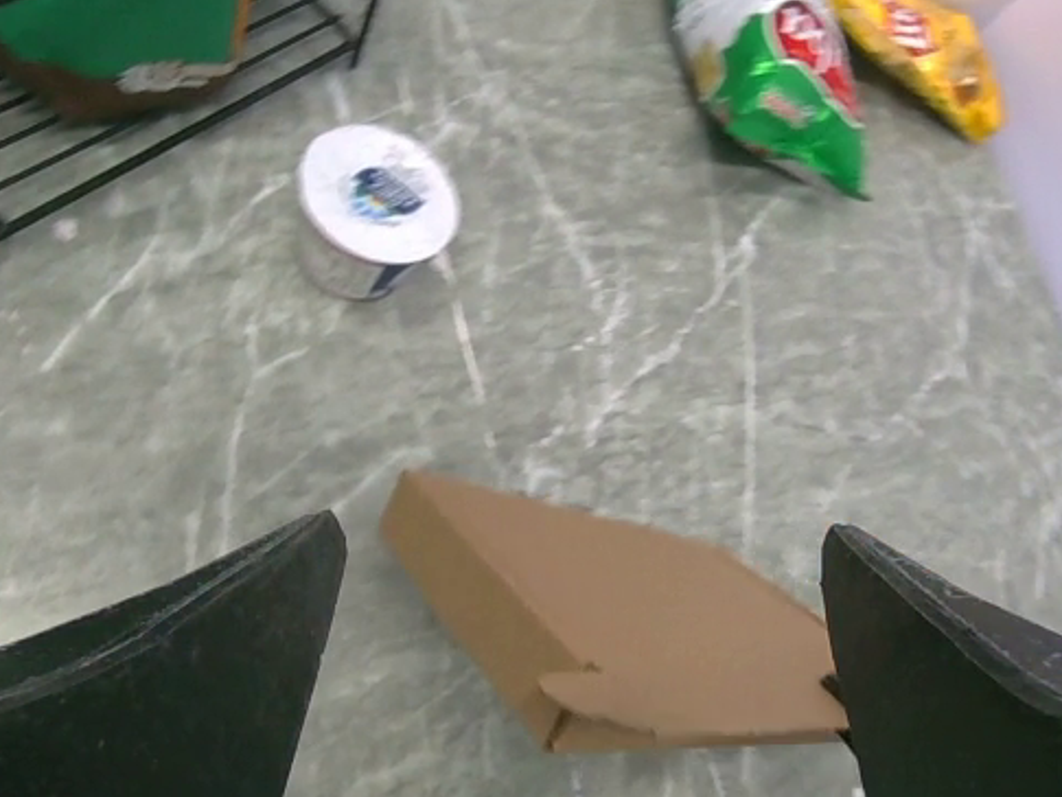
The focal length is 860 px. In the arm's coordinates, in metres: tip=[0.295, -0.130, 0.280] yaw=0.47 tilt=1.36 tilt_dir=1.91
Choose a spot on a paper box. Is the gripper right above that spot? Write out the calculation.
Paper box: at (620, 609)
Spot straight below the gripper: (284, 708)
Error right in the picture ≈ 0.095 m
Error up in the picture ≈ 0.031 m
Picture right, in the arm's axes = (cos(yaw), sin(yaw)) = (cos(0.47), sin(0.47)) = (0.892, 0.453)
Picture up, in the arm's axes = (-sin(yaw), cos(yaw)) = (-0.453, 0.892)
Move = error right · picture right + error up · picture up = 0.095 · (0.892, 0.453) + 0.031 · (-0.453, 0.892) = (0.071, 0.071) m
Target = tip + move = (0.295, -0.130) + (0.071, 0.071) = (0.366, -0.059) m
Length of the move = √(0.071² + 0.071²) = 0.100 m
Lined up (within 0.02 m)? 0.100 ≥ 0.02, so no
